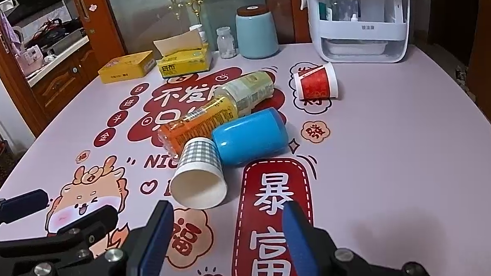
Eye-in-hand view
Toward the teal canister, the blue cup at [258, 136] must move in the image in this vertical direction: up.
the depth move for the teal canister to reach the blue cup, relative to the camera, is closer
